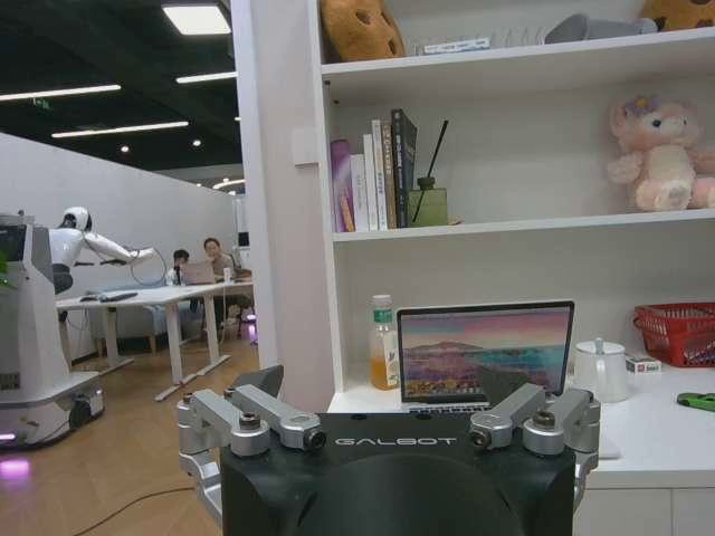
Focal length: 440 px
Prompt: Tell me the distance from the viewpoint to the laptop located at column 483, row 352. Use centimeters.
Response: Approximately 77.9 cm.

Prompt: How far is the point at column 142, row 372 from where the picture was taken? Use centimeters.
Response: Close to 393.9 cm.

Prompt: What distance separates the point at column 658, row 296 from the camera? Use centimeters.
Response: I'd say 110.8 cm.

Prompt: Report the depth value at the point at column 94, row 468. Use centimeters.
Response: 224.1 cm.

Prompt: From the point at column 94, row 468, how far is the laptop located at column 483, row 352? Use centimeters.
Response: Around 231.6 cm.

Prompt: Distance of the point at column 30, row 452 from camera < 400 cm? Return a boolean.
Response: True

